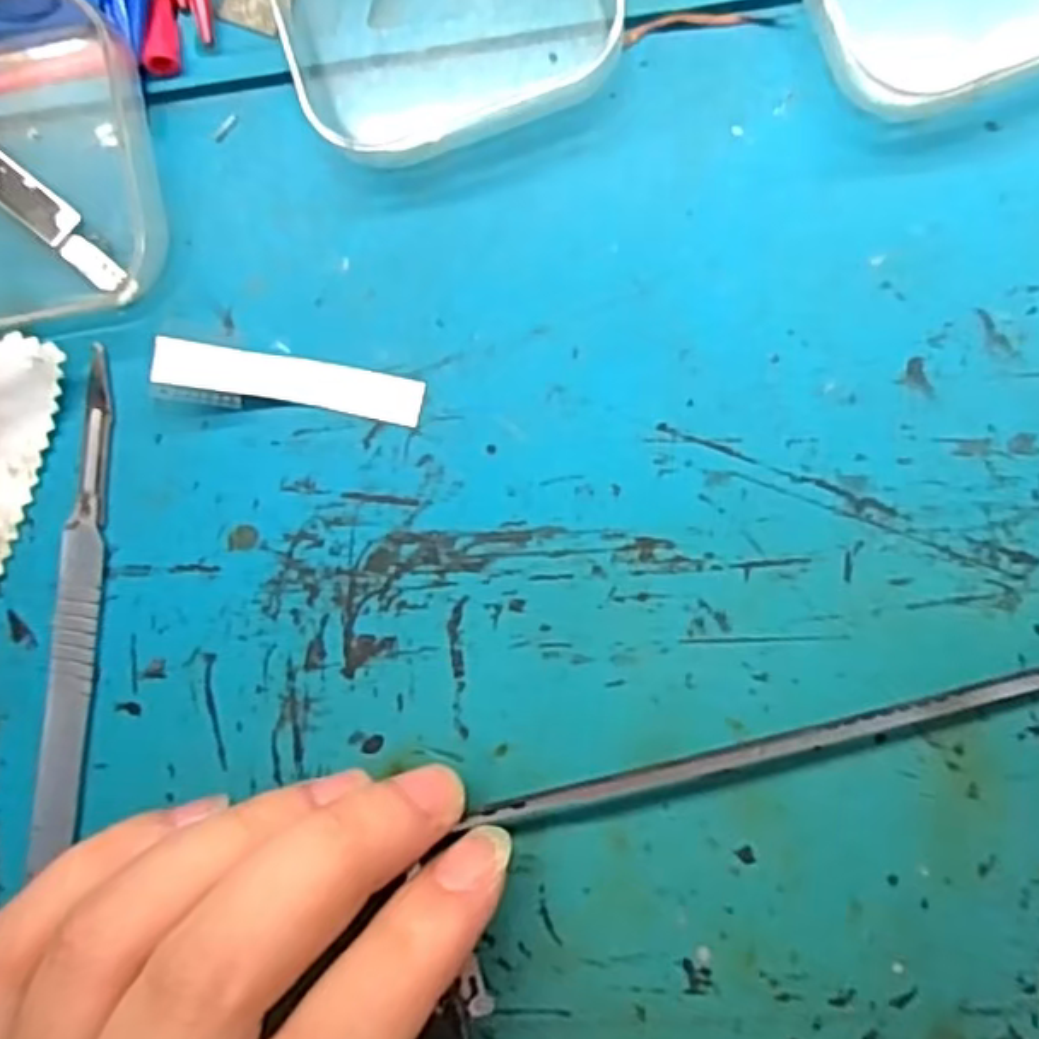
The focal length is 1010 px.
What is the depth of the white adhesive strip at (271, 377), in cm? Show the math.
Edges: (151, 361), (423, 405)
True span ≈ 5.4 cm
Span in pixels = √((423 - 151)² + (405 - 361)²) = 276 px
Depth = focal length × true span / span in pixels = 1010 × 5.4 / 276 = 19.8 cm
